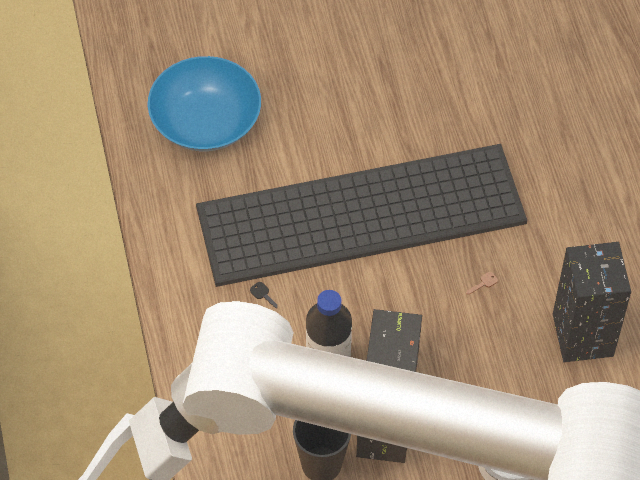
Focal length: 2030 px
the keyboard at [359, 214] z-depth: 276 centimetres
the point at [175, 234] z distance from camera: 276 centimetres
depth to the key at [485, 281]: 272 centimetres
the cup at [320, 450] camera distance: 259 centimetres
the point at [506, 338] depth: 268 centimetres
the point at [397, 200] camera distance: 277 centimetres
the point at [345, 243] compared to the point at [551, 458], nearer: the point at [551, 458]
